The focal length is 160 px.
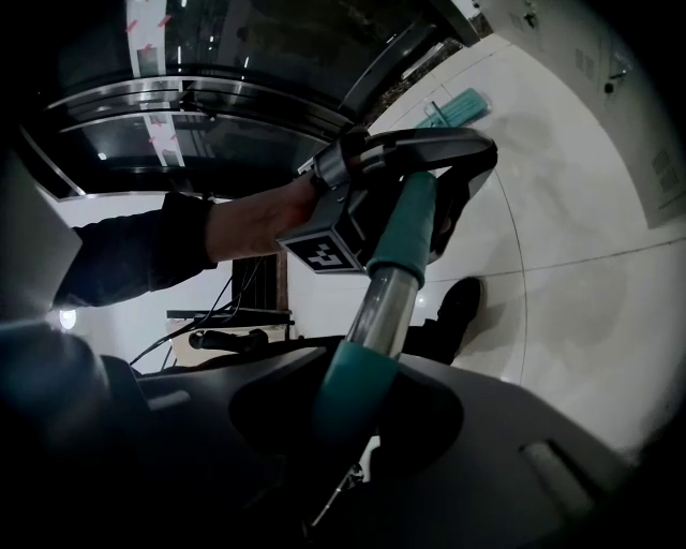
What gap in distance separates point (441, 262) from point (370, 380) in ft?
1.74

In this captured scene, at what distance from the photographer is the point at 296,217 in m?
0.15

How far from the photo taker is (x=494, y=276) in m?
0.35

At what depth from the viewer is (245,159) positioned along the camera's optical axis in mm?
1122

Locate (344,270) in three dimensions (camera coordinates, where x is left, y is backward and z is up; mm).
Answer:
(0, -145, 1)

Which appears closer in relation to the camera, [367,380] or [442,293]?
[367,380]

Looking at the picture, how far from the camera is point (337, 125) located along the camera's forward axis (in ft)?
2.95

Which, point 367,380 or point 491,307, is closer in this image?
point 367,380

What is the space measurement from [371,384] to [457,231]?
54.3cm

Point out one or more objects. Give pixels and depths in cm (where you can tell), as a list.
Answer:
- dark shoe [456, 312]: 40.1 cm
- teal collar [359, 370]

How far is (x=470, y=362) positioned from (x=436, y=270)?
0.32 m

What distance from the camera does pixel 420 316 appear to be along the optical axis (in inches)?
21.31

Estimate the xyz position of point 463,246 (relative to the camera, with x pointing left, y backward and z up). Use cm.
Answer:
(-36.6, -42.8, 8.0)

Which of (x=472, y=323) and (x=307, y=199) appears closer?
(x=307, y=199)

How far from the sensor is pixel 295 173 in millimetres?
1407

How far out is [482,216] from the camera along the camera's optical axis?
37.4 cm

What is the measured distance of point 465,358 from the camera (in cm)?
40.2

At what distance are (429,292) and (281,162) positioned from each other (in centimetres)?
153.6
